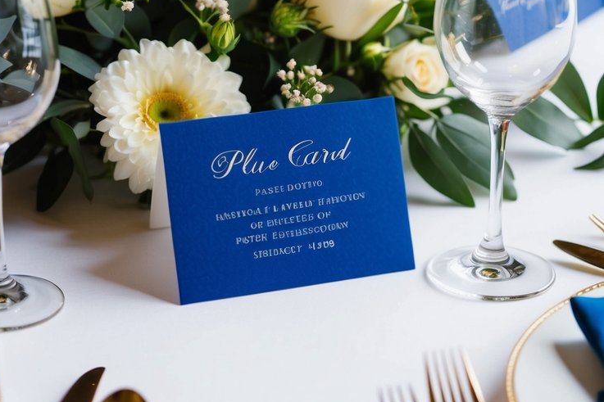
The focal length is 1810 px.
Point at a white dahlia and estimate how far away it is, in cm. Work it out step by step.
Pixel: (158, 102)
Edge pixels: (102, 142), (220, 60)
Apparent span = sqrt((220 - 102)^2 + (142 - 60)^2) = 144 px
Actual span: about 7.4 cm
Distance from the camera = focal length * actual span / apparent span = 1810 * 7.4 / 144 = 93.0 cm
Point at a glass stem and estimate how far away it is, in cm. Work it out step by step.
Pixel: (496, 196)
Edge pixels: (492, 260), (499, 119)
Apparent span = sqrt((499 - 492)^2 + (260 - 119)^2) = 141 px
Actual span: about 7.2 cm
Distance from the camera = focal length * actual span / apparent span = 1810 * 7.2 / 141 = 92.4 cm
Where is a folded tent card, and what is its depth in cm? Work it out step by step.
Pixel: (282, 199)
Edge pixels: (151, 214), (401, 183)
Apparent span = sqrt((401 - 151)^2 + (214 - 183)^2) = 252 px
Actual span: about 12.8 cm
Distance from the camera = focal length * actual span / apparent span = 1810 * 12.8 / 252 = 91.9 cm
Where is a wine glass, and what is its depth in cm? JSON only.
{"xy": [501, 60], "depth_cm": 89.5}
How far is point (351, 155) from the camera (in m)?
0.92
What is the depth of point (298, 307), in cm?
90.4
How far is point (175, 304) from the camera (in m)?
0.91
